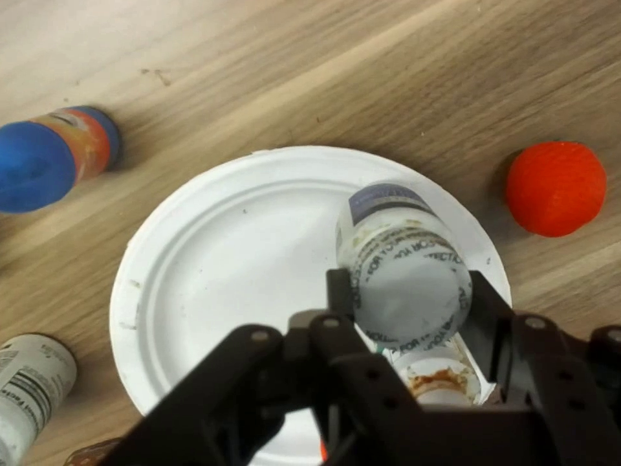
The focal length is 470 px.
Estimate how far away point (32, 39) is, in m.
0.22
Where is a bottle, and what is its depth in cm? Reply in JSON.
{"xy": [39, 154], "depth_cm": 17.2}
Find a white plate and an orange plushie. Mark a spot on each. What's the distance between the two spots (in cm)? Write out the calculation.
White plate: pixel (229, 259), depth ≈ 26.2 cm
Orange plushie: pixel (557, 178), depth ≈ 21.1 cm
Offset in the image plane ≈ 16.0 cm
Depth offset = 26.2 - 21.1 = 5.1 cm
Distance = √(offset in the image plane² + depth offset²) = √(16.0² + 5.1²) = 16.8 cm
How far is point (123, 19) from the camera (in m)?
0.22
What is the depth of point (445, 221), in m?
0.23
